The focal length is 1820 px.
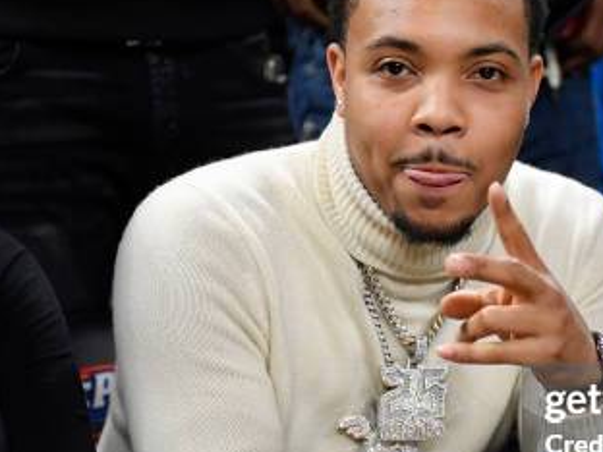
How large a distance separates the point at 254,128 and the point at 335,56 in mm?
524

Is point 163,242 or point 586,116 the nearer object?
point 163,242

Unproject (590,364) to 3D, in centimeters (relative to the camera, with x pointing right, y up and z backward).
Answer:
(38, -18, -241)

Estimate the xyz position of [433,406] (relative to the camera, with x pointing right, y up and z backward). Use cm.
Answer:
(19, -26, -259)

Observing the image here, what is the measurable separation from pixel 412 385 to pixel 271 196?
0.34 metres

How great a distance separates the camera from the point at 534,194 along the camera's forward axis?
2.80 meters

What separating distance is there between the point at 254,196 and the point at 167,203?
0.43ft

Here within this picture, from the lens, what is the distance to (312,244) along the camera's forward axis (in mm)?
2626

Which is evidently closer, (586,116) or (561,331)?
(561,331)

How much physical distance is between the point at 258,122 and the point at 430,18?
2.35 ft

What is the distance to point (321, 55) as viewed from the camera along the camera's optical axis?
356 cm

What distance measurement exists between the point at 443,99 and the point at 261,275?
355mm

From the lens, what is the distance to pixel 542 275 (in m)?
2.25

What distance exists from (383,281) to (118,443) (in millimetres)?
461

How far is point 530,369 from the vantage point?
2521mm

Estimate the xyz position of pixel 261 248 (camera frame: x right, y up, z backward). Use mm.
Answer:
(-56, -31, -2579)

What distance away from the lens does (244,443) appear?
2.45m

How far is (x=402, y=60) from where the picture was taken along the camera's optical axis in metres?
2.56

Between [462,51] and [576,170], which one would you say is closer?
[462,51]

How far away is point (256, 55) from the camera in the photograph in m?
3.23

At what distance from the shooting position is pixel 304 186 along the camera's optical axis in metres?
2.68
